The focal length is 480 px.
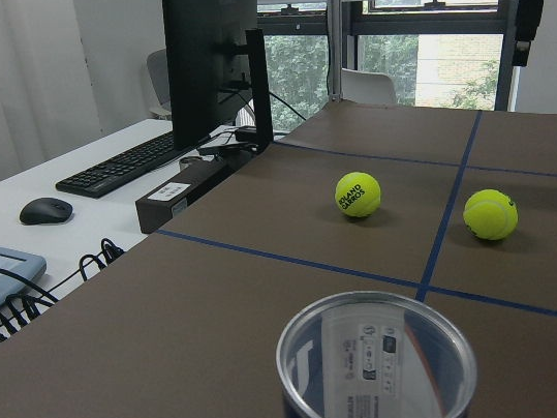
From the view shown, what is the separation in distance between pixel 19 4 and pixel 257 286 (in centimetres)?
214.1

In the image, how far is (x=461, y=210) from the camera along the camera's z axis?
2.404 ft

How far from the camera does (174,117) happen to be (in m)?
0.916

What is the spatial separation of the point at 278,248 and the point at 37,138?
214.2 cm

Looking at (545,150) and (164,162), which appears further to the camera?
(164,162)

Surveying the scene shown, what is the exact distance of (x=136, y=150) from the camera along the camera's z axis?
1.327 meters

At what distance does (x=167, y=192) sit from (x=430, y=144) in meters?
0.548

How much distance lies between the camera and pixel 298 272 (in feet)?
2.003

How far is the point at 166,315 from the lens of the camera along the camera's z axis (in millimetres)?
554

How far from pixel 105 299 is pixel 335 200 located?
1.263ft

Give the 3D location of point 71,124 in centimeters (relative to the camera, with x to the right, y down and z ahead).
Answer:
(-99.0, -40.5, 231.3)

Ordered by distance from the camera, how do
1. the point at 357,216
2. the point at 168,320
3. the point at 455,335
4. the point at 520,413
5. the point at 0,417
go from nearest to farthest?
the point at 455,335 < the point at 520,413 < the point at 0,417 < the point at 168,320 < the point at 357,216

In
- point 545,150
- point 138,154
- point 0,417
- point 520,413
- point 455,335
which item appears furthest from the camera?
point 138,154

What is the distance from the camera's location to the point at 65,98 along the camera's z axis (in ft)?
7.415

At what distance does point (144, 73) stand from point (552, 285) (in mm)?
2286

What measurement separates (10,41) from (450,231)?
7.418 feet

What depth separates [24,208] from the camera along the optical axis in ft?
3.314

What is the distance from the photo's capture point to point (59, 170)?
1.277 metres

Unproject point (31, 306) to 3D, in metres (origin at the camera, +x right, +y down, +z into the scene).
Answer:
(-0.312, 0.123, 0.616)

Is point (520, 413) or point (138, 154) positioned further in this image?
point (138, 154)

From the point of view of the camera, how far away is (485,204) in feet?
2.052

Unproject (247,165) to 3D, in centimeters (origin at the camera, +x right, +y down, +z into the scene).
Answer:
(-6.1, -8.7, 95.0)

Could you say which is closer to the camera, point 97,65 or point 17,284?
point 17,284
